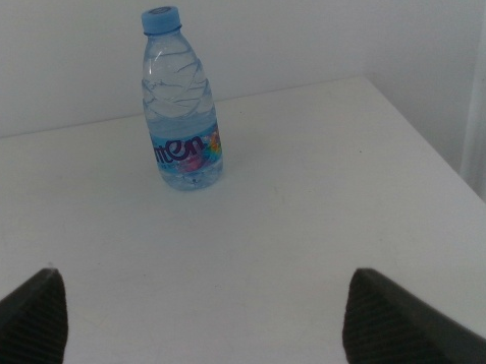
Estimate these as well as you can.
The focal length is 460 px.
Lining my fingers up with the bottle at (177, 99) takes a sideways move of 1.1 centimeters left.
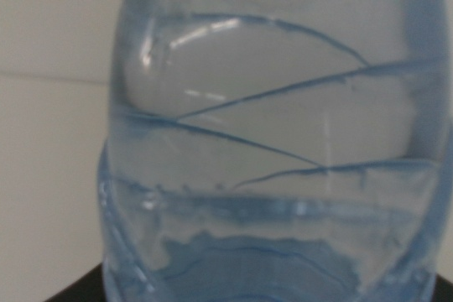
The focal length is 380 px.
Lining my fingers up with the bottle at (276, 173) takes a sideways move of 2.1 centimeters right.
